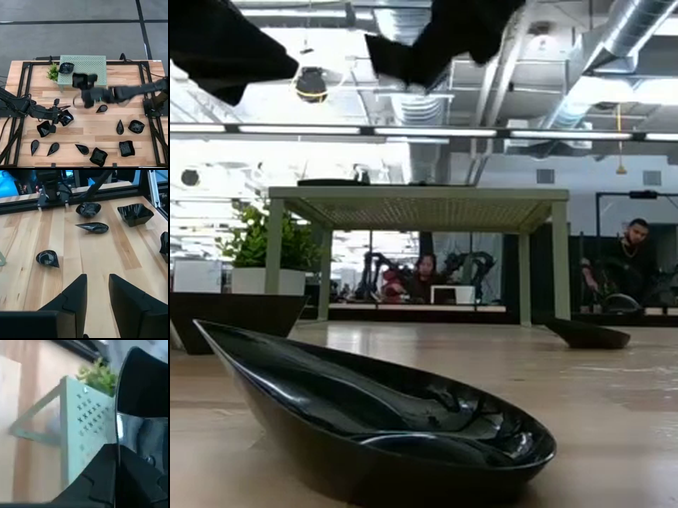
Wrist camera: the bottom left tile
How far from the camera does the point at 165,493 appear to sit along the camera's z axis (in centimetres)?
6.3

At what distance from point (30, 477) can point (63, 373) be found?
247 mm

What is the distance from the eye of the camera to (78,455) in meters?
0.237

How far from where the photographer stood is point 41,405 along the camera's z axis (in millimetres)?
310

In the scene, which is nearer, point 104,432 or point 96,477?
point 96,477

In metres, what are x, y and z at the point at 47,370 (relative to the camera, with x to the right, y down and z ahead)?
(-0.074, -0.110, 0.488)

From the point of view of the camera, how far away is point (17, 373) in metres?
0.430

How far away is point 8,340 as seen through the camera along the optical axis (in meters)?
0.449

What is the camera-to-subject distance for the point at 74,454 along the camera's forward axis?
234 mm

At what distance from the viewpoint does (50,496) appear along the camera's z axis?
372 mm

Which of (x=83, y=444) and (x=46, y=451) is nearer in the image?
(x=83, y=444)

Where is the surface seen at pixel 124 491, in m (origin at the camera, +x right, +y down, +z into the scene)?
(0.015, 0.024, 0.086)

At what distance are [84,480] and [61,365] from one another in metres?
0.478

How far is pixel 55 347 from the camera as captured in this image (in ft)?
1.754

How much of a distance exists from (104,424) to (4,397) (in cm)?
19.2

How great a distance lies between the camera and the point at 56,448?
0.418 m

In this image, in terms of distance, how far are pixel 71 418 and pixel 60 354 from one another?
32.5cm

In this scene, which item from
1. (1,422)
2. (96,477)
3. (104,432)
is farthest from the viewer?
(1,422)

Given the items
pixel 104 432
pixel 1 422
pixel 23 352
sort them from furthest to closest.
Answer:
1. pixel 23 352
2. pixel 1 422
3. pixel 104 432

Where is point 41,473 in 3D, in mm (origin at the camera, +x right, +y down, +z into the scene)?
(-67, 78, 377)

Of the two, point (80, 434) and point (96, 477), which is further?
point (80, 434)

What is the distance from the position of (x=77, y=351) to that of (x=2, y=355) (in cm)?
20.8
